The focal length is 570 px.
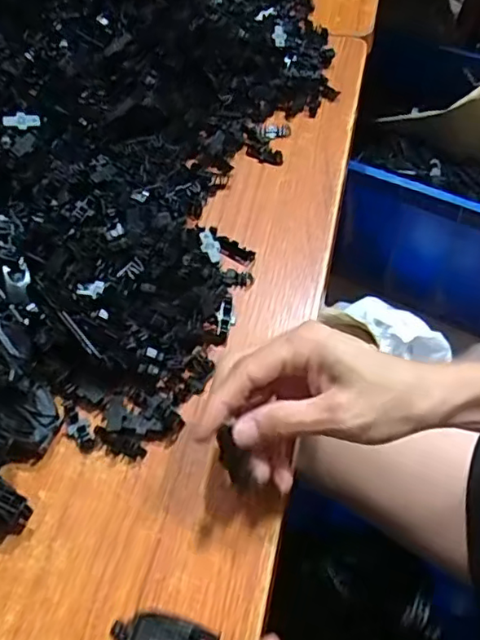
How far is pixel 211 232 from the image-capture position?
0.43 meters

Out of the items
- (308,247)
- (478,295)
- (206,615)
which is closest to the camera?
(206,615)

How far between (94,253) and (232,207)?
5.12 inches

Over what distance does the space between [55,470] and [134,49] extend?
1.108ft

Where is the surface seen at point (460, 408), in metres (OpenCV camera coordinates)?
(0.116, 0.045, 0.305)

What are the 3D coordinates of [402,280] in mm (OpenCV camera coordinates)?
(293, -73, 1017)

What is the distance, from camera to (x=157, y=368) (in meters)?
0.36

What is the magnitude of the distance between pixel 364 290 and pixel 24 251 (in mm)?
767

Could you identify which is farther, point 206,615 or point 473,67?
point 473,67

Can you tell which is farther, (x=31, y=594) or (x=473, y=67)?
(x=473, y=67)

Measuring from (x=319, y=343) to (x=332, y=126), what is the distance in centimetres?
29.1

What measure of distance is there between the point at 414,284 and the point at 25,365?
0.80 m

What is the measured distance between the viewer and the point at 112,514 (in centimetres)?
34.0

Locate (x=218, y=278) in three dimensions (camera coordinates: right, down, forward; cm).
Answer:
(-1.5, -3.0, 40.5)

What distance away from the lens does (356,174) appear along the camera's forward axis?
2.824 ft

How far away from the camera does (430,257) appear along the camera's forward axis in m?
0.96

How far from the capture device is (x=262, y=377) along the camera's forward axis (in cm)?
29.2

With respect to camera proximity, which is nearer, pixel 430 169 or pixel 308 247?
pixel 308 247

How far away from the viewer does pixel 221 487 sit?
0.34 meters

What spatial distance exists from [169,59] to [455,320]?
30.43 inches

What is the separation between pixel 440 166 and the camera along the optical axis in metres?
1.06

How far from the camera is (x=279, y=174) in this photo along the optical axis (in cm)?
47.2

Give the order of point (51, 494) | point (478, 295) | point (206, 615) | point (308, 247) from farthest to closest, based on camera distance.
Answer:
point (478, 295) > point (308, 247) > point (51, 494) > point (206, 615)
